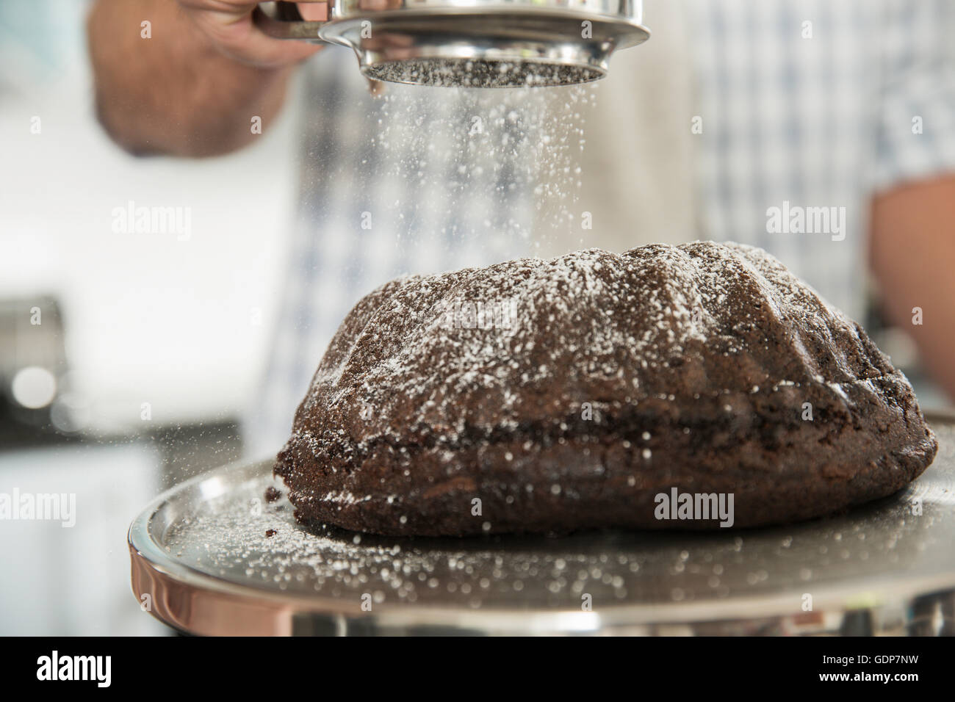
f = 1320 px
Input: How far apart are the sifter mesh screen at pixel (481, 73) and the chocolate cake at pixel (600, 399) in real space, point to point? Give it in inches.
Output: 5 in.
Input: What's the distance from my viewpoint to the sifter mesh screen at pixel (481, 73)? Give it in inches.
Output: 19 in.
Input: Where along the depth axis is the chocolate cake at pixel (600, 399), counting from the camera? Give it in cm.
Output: 47 cm.
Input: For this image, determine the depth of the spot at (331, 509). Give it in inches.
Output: 19 in.
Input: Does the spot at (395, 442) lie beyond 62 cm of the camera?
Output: Nope.
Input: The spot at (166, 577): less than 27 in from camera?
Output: Yep.
